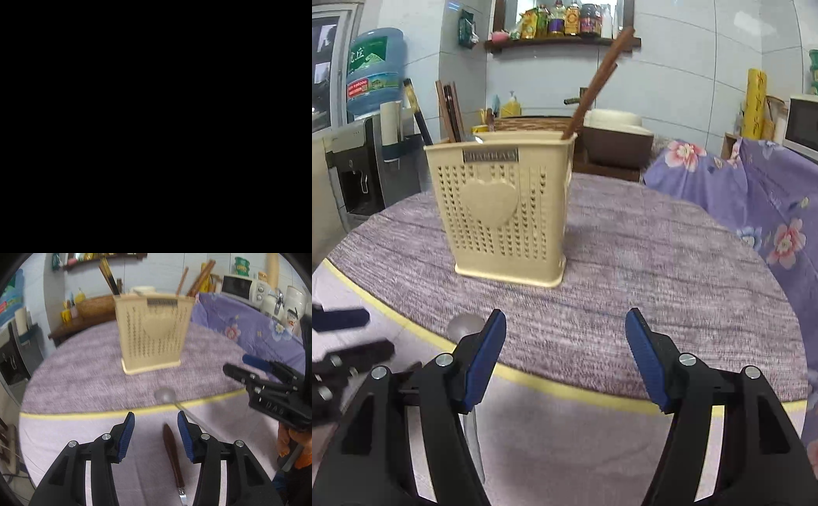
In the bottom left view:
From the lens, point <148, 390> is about 22cm away.
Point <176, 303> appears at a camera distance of 17cm.
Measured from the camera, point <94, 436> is 15cm away.
